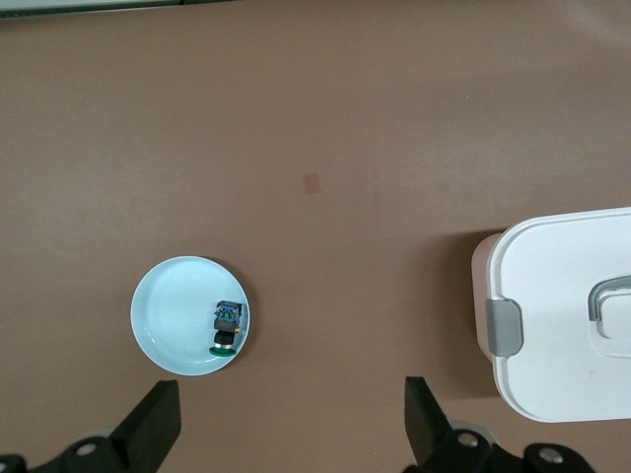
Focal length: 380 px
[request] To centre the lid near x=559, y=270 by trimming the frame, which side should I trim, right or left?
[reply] Left
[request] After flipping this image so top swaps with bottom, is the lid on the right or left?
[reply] Right
